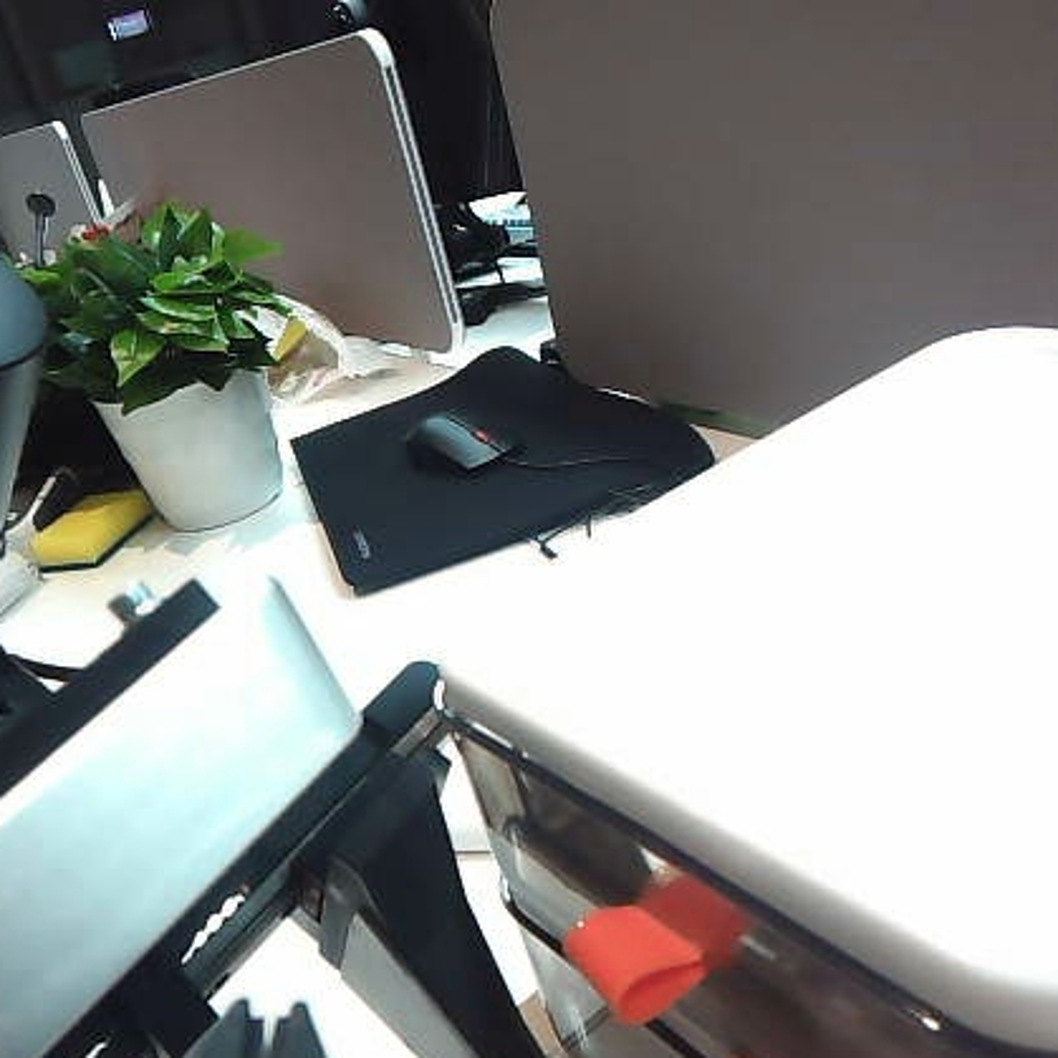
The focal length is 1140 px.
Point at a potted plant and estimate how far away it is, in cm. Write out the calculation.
Pixel: (155, 309)
Edge pixels: (142, 224), (213, 526)
Apparent size = sqrt((213 - 142)^2 + (526 - 224)^2) = 310 px
Actual size ≈ 26.0 cm
Distance = focal length * actual size / apparent size = 1140 * 26.0 / 310 = 95.6 cm
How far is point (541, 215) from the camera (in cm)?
95.6
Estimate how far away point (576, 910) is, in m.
0.20
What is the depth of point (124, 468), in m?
1.09
